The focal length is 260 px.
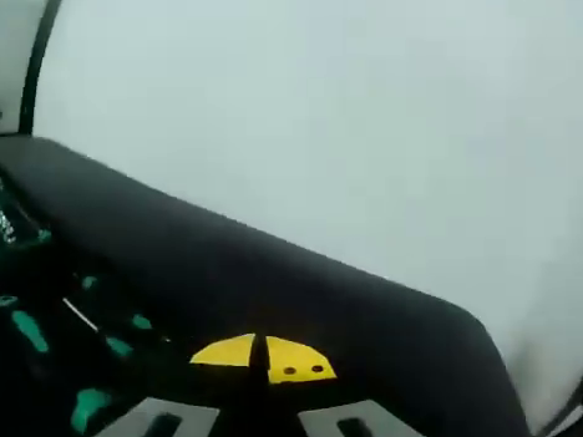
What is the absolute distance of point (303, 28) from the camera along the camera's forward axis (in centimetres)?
30.1

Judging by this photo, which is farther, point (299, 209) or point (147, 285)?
point (299, 209)

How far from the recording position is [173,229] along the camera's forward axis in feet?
0.915

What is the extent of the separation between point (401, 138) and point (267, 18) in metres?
0.260

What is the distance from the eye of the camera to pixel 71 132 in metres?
0.453

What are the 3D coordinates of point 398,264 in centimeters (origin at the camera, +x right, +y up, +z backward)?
(15.6, -6.7, -35.8)

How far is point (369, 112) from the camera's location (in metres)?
0.316

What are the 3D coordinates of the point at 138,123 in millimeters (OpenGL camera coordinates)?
(-276, 175, -401)

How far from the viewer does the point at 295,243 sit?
38.4 cm

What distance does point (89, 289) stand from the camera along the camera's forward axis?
13.1cm

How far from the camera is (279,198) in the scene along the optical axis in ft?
1.235

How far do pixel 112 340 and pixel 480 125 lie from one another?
1.450ft

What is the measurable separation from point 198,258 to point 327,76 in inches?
10.95

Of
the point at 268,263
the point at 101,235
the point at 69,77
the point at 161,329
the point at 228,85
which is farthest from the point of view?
the point at 69,77

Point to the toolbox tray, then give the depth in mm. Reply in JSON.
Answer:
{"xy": [242, 279], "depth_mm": 230}

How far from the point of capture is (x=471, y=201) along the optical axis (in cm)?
30.8

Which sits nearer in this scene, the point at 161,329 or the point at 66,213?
the point at 161,329

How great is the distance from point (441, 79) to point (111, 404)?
1.436ft
